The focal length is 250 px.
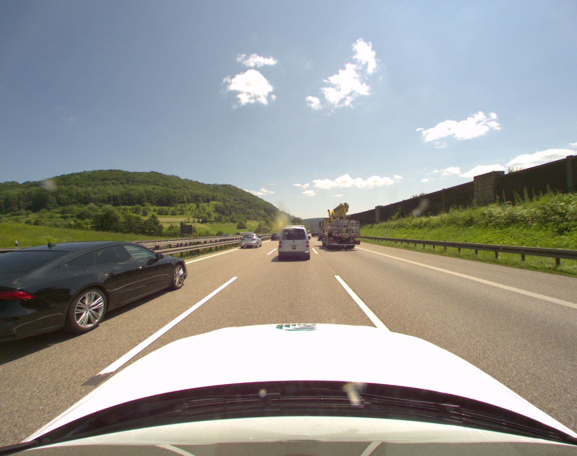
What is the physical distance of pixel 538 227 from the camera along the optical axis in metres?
13.2

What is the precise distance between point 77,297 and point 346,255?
13192mm

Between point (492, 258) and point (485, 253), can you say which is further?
point (485, 253)

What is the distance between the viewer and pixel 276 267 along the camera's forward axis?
10.7 metres

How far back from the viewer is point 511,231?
14602 mm

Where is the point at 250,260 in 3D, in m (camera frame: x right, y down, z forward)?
(-2.07, 1.76, 13.64)

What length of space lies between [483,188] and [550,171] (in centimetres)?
526

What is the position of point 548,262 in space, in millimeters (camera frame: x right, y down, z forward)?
(9394, 1216, 8835)

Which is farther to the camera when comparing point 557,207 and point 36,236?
point 36,236

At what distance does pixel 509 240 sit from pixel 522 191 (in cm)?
680

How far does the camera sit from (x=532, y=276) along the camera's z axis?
7.50 metres

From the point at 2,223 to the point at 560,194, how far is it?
1986 inches

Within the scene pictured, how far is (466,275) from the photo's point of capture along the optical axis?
795cm

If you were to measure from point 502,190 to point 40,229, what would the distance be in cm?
5008

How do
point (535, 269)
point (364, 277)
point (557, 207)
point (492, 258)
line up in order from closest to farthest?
point (364, 277) → point (535, 269) → point (492, 258) → point (557, 207)

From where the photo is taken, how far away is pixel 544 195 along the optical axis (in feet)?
46.1

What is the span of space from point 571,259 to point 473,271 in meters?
3.47

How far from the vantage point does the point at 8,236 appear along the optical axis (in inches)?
1062

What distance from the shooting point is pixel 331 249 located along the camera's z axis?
19670 mm

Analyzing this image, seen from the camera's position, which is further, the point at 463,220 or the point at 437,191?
the point at 437,191

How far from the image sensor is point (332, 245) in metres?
21.6

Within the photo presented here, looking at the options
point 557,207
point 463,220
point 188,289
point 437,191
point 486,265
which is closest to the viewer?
point 188,289

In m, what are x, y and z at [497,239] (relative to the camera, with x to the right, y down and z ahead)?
(12.70, 0.69, 14.89)
